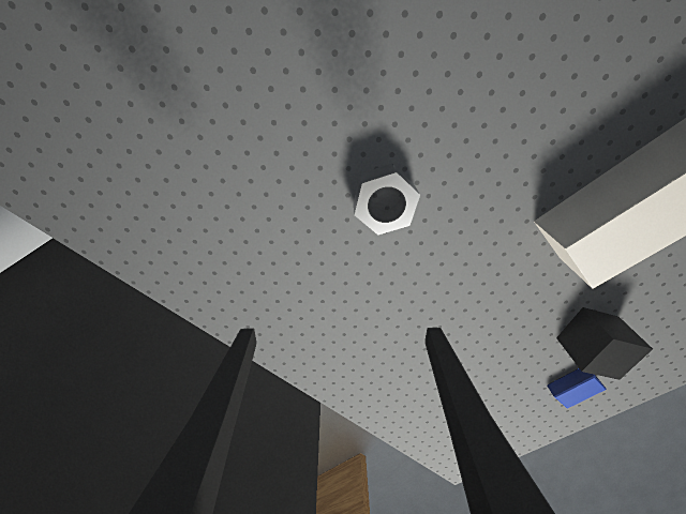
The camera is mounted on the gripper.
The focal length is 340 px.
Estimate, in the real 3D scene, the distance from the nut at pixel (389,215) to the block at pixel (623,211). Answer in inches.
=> 4.6 in
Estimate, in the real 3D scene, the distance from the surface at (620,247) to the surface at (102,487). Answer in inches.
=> 19.1 in
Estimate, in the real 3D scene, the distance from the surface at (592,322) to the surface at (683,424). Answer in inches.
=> 83.6 in
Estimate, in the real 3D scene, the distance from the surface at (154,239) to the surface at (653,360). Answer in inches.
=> 15.3 in
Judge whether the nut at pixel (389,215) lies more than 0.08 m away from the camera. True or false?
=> true
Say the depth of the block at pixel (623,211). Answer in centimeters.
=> 17.1 cm
